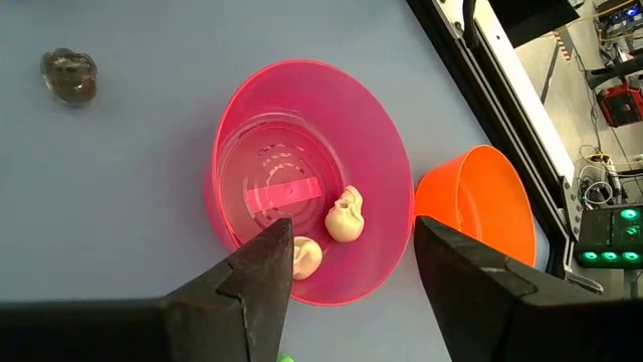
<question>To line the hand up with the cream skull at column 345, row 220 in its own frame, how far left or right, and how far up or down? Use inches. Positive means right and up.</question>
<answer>0.2, -1.3</answer>
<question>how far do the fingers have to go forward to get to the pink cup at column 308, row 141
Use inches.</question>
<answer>4.2</answer>
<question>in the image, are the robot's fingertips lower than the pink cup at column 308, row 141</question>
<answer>yes</answer>
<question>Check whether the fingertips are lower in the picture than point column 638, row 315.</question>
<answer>no</answer>
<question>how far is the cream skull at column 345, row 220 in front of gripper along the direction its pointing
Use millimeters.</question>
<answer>75</answer>
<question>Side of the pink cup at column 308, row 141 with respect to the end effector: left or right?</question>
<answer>left</answer>
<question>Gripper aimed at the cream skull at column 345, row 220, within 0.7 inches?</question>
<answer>no</answer>
